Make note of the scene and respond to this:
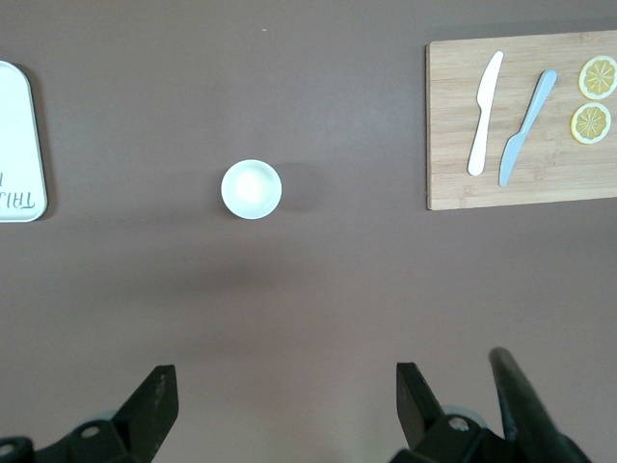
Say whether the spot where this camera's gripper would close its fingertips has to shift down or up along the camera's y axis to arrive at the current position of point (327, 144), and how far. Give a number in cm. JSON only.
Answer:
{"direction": "up", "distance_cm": 19.1}

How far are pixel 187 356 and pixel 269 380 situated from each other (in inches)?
5.51

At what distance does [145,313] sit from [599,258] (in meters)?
0.738

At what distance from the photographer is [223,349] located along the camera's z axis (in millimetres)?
605

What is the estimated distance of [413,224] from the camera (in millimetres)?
579

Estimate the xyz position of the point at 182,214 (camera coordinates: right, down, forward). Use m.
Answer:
(-0.193, -0.028, 0.560)

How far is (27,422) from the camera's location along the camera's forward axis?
615 millimetres

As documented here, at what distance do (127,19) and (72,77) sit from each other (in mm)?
111

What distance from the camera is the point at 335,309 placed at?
1.968 ft

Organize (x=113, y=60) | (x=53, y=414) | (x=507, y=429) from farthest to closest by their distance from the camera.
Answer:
1. (x=53, y=414)
2. (x=113, y=60)
3. (x=507, y=429)

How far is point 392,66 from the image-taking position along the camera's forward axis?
0.532 m

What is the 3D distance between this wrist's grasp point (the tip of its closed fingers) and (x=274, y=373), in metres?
0.488

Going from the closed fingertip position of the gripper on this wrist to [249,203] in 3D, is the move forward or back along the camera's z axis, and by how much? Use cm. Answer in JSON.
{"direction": "forward", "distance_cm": 32.7}

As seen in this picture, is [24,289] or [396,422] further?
[396,422]

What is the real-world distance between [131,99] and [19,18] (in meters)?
0.170

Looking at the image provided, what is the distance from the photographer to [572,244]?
59.6cm

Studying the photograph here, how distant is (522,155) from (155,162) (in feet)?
1.780

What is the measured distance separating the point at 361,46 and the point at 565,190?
0.380 metres

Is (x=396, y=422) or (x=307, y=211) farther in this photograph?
(x=396, y=422)

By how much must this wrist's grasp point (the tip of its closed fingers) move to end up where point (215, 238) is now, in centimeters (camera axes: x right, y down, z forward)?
(-13.5, -5.1, 40.6)

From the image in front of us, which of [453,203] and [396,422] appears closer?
[453,203]

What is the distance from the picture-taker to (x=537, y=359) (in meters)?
0.634

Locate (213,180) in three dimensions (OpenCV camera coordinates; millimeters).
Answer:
(-144, -77, 553)

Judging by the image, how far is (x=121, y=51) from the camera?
51.2 cm

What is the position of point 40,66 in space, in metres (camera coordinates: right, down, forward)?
(-0.374, -0.231, 0.511)

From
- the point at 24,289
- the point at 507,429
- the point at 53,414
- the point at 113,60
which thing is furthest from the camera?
the point at 53,414

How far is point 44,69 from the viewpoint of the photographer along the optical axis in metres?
0.512
